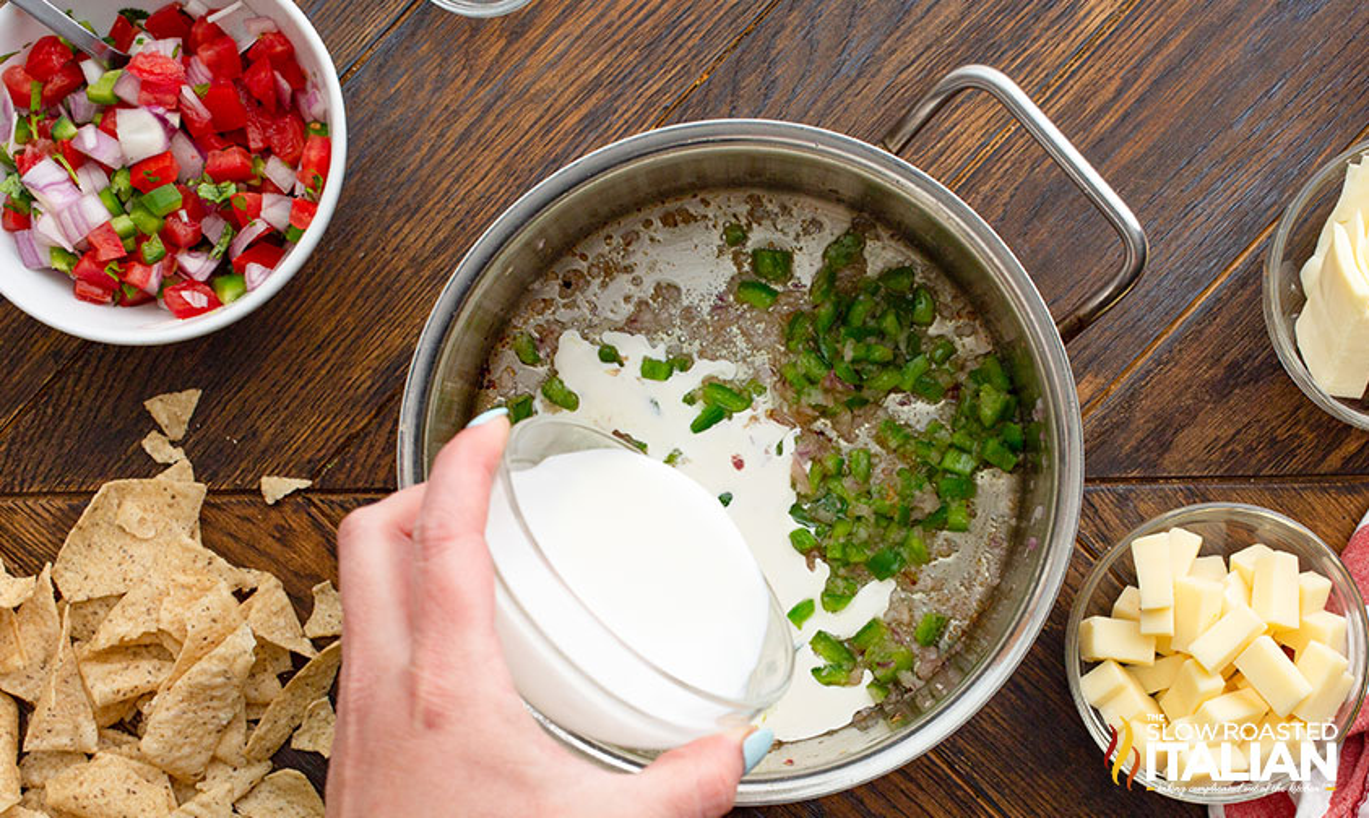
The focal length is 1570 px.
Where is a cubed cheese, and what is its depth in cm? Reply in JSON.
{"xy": [1277, 589], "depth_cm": 60.0}
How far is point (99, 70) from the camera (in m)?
0.60
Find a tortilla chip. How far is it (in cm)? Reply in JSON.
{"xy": [198, 708], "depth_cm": 61.6}
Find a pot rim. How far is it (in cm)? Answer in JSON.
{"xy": [971, 236], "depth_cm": 57.5}
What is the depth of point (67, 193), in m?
0.59
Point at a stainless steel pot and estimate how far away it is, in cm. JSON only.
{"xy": [905, 215], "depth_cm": 61.2}
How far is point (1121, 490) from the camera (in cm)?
63.1
